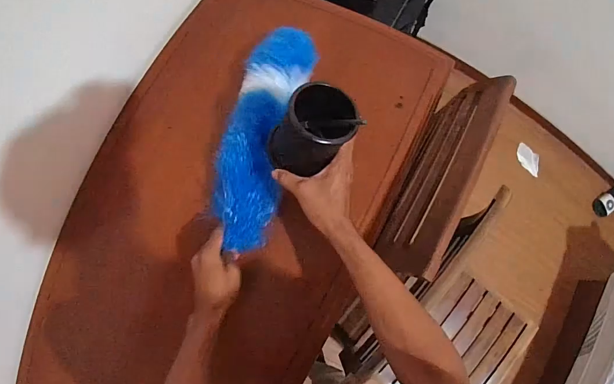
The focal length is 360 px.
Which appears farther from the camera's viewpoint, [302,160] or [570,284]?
[570,284]

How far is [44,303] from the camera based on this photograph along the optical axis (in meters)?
0.619

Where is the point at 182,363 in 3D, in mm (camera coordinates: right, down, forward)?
(-164, 219, 409)

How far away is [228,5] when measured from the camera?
73.1 centimetres

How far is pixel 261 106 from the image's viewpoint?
22.63 inches

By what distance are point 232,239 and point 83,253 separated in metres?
0.387

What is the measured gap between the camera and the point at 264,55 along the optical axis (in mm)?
589

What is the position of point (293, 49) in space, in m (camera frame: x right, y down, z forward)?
(-0.022, -0.252, 0.596)

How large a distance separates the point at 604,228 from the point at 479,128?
1.461 metres

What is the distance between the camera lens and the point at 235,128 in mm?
576

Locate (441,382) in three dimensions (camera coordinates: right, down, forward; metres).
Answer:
(0.164, 0.220, 0.362)

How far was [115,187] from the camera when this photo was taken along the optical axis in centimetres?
66.6

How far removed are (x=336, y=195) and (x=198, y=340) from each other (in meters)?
0.266

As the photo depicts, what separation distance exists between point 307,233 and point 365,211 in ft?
0.368

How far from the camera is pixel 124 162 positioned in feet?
2.204

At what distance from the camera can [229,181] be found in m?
0.550

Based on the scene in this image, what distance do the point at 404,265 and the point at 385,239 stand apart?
81mm

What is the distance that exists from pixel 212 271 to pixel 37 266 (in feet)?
1.539

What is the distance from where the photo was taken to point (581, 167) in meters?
1.459
